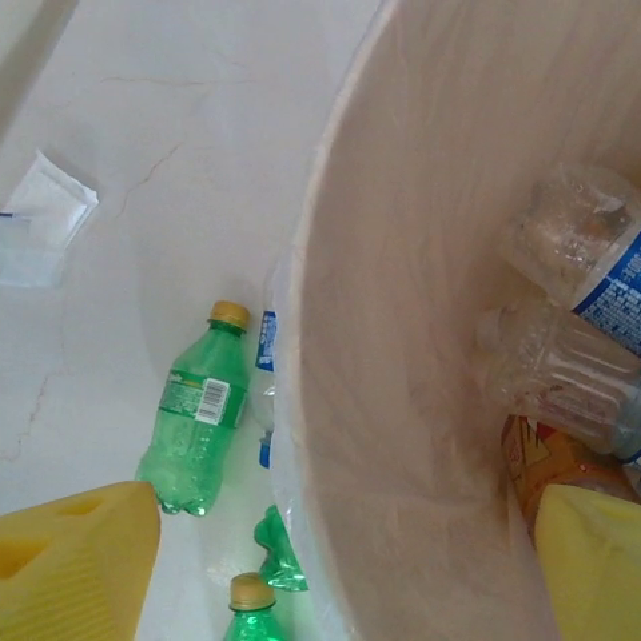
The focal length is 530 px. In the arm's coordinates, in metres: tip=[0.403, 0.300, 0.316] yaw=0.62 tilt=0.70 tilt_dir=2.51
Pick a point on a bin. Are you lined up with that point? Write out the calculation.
Bin: pixel (466, 96)
Where the gripper would land if lowered straight down: (366, 496)
Error right in the picture ≈ 0.023 m
Error up in the picture ≈ 0.109 m
Picture right, in the arm's axes = (cos(yaw), sin(yaw)) = (cos(0.62), sin(0.62)) = (0.814, 0.581)
Picture up, in the arm's axes = (-sin(yaw), cos(yaw)) = (-0.581, 0.814)
Move = error right × picture right + error up × picture up = 0.023 × (0.814, 0.581) + 0.109 × (-0.581, 0.814) = (-0.045, 0.102) m
New position = tip + move = (0.403, 0.300) + (-0.045, 0.102) = (0.358, 0.402) m
Distance to move = √((-0.045)² + 0.102²) = 0.111 m
Lined up (within 0.02 m)? 0.111 ≥ 0.02, so no
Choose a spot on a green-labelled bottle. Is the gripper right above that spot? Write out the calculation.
Green-labelled bottle: pixel (202, 401)
Where the gripper would land if lowered straight down: (366, 496)
Error right in the picture ≈ -0.171 m
Error up in the picture ≈ 0.031 m
Picture right, in the arm's axes = (cos(yaw), sin(yaw)) = (cos(0.62), sin(0.62)) = (0.814, 0.581)
Picture up, in the arm's axes = (-sin(yaw), cos(yaw)) = (-0.581, 0.814)
Move = error right × picture right + error up × picture up = -0.171 × (0.814, 0.581) + 0.031 × (-0.581, 0.814) = (-0.157, -0.074) m
New position = tip + move = (0.403, 0.300) + (-0.157, -0.074) = (0.246, 0.226) m
Distance to move = √((-0.157)² + (-0.074)²) = 0.174 m
Lined up (within 0.02 m)? 0.174 ≥ 0.02, so no
